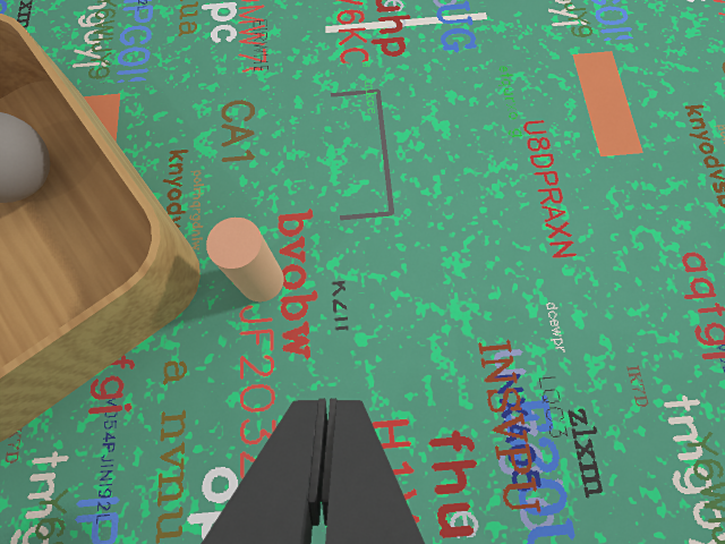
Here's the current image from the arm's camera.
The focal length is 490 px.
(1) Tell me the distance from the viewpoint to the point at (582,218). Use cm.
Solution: Its depth is about 22.7 centimetres.
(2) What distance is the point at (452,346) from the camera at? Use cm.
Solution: I'd say 20.9 centimetres.
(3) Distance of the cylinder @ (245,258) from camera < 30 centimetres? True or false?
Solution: true
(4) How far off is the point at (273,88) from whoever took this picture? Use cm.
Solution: Around 25.4 centimetres.
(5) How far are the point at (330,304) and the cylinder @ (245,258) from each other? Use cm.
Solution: The distance is about 5.3 centimetres.
